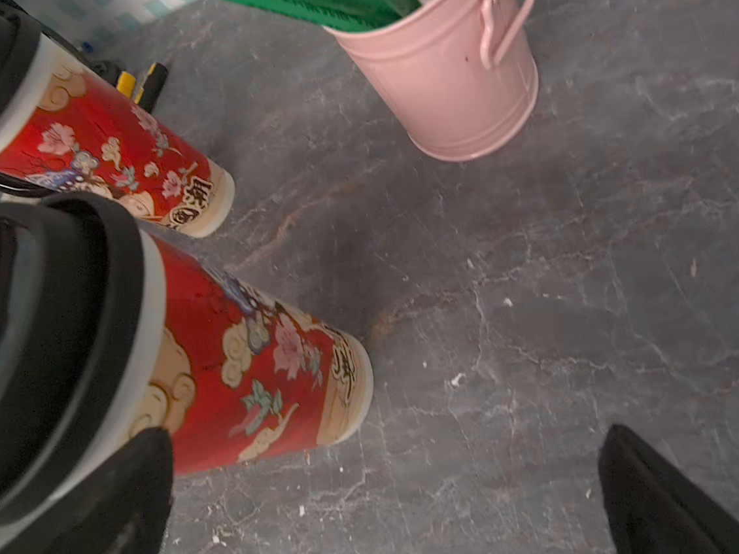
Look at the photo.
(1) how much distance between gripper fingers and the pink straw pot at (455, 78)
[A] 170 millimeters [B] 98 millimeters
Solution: [A] 170 millimeters
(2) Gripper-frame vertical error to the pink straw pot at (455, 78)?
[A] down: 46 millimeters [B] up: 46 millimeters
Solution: [B] up: 46 millimeters
